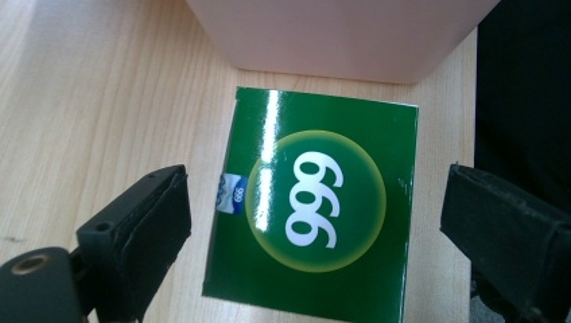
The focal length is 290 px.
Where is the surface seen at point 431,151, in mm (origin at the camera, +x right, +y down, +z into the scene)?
(94, -7, 188)

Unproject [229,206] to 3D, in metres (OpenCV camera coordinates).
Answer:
(-0.022, 0.018, 0.115)

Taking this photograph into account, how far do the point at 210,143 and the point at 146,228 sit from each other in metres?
0.133

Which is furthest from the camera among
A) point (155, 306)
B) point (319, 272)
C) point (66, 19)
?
point (66, 19)

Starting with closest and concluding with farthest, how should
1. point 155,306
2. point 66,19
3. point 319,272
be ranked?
point 319,272 < point 155,306 < point 66,19

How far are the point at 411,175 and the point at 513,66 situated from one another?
191 millimetres

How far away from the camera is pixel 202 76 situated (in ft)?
0.680

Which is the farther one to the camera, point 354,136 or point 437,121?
point 437,121

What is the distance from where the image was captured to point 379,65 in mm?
175

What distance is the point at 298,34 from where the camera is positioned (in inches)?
6.14

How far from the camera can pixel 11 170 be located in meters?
0.206

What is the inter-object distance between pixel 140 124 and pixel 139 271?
6.34 inches

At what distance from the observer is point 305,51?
0.563 ft

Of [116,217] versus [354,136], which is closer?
[116,217]

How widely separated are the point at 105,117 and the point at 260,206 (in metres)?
0.158

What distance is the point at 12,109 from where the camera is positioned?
0.700ft

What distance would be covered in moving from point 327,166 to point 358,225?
2.5cm

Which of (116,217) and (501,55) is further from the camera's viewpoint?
(501,55)

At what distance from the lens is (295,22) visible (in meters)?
0.146

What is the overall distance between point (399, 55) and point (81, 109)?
0.713ft

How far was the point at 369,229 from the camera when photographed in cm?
11.0

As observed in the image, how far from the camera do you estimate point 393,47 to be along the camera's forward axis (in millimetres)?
157

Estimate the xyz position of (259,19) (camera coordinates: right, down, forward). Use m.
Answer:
(-0.013, -0.072, 0.148)
